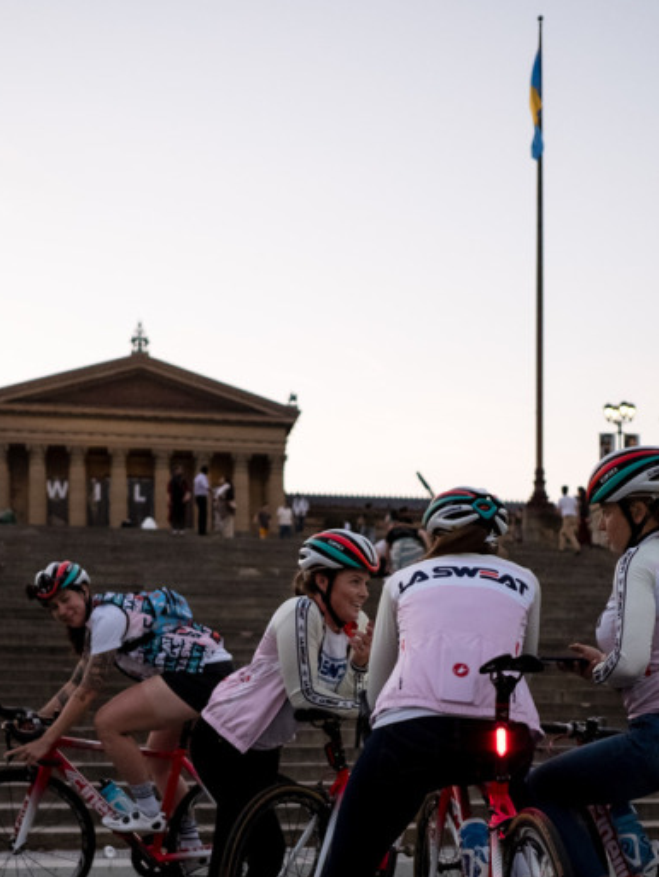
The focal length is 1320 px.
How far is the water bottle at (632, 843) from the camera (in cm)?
424.2
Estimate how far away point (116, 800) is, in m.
5.945
